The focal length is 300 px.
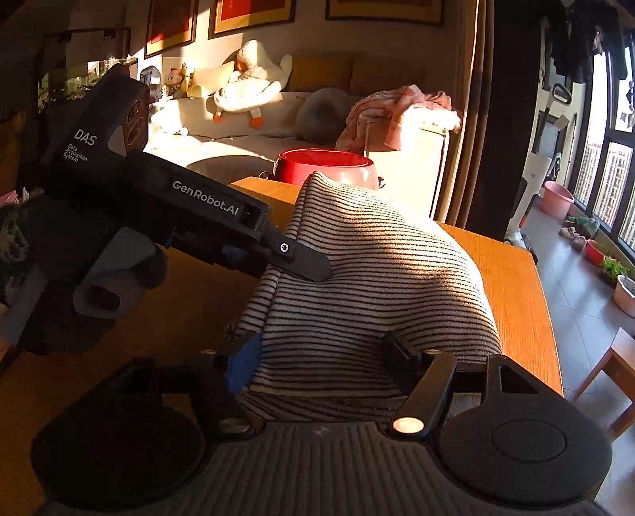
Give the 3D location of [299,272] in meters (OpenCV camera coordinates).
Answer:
(-0.012, 0.001, 0.169)

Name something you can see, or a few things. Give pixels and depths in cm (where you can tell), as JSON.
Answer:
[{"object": "wooden stool", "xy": [611, 365]}, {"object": "red pot", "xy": [326, 167]}, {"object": "striped garment", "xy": [369, 274], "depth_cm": 18.0}, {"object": "plush goose", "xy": [250, 87], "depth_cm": 145.6}]

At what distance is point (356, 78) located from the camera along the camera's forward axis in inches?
53.57

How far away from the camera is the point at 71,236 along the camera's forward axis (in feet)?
0.384

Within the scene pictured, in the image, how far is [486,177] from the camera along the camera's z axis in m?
1.046

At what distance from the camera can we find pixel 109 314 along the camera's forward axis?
128 millimetres

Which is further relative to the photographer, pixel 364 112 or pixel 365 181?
pixel 364 112

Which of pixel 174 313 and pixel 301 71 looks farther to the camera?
pixel 301 71

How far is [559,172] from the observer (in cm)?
266.8

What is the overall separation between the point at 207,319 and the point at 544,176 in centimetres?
178.3

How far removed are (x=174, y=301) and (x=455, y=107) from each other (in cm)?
101.9

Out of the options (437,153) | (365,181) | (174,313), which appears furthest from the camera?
(437,153)

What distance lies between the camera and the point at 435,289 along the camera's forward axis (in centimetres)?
15.8

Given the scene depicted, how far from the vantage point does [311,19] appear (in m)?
1.315

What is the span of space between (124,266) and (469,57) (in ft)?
3.561

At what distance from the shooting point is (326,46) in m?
1.376

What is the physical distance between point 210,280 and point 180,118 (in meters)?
2.052

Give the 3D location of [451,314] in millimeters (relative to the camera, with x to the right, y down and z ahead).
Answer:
(66, 23, 137)
